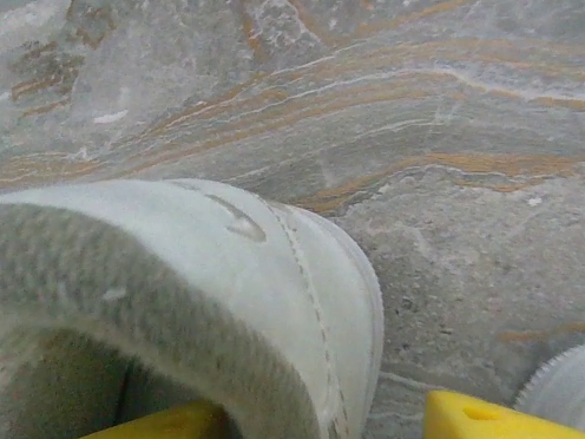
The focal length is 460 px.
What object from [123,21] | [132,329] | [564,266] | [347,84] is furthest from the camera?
[123,21]

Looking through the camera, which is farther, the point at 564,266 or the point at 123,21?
the point at 123,21

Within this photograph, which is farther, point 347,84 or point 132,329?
point 347,84

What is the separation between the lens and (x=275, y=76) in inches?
6.74

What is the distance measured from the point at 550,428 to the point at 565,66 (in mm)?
126

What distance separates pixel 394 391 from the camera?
0.151 metres

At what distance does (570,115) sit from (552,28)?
30mm

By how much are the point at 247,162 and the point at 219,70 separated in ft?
0.121

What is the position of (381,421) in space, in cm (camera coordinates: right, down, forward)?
(3.0, 6.9, 15.1)

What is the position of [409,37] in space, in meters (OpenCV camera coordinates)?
(0.041, -0.064, 0.161)

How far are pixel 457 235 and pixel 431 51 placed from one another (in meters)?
0.064

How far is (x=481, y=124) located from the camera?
15.3cm

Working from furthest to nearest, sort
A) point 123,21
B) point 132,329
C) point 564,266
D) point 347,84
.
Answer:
point 123,21 > point 347,84 > point 564,266 > point 132,329

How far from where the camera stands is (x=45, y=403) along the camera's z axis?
76 millimetres

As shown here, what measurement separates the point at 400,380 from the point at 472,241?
53 millimetres

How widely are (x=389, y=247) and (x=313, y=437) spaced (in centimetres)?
10.1

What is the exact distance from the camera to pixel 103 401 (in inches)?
3.45

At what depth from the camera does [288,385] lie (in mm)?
59

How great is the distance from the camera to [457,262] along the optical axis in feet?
0.494

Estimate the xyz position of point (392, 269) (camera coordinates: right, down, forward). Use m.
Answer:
(0.034, 0.017, 0.155)

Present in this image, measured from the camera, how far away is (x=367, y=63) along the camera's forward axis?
0.538 ft

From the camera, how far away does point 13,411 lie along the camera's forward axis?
2.89 inches
